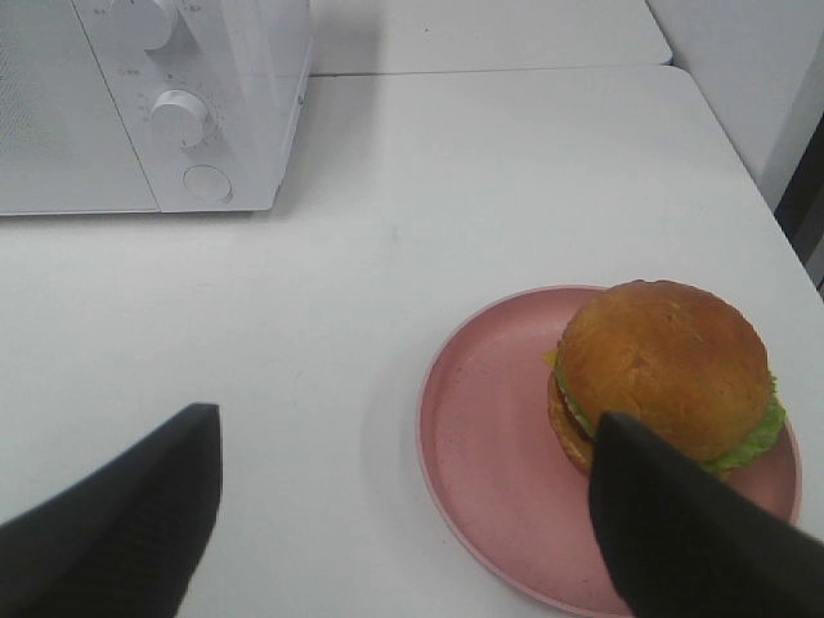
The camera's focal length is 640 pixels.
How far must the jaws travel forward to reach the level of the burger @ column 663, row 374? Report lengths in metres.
0.155 metres
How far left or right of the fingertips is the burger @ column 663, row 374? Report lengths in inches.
4.6 inches right
